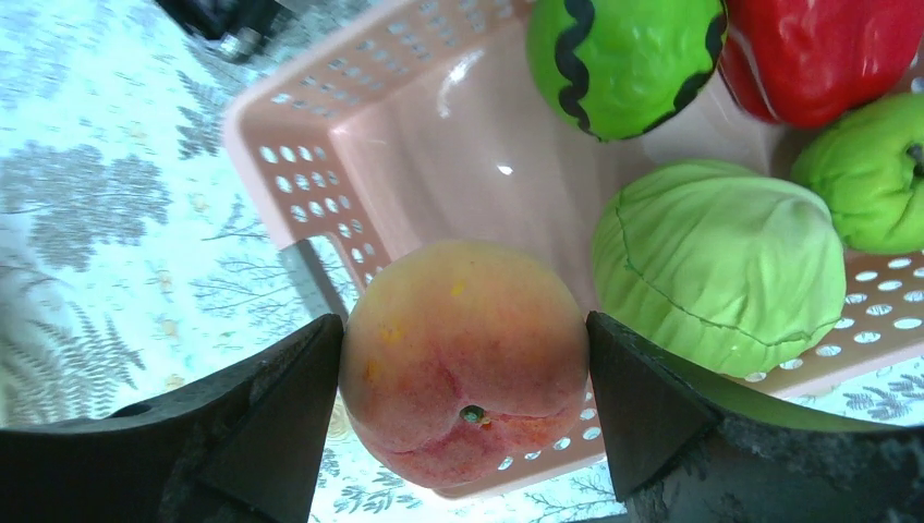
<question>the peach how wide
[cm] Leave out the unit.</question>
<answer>6.9</answer>
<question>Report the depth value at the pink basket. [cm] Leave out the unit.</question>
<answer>27.1</answer>
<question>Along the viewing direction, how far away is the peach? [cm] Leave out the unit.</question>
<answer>11.8</answer>
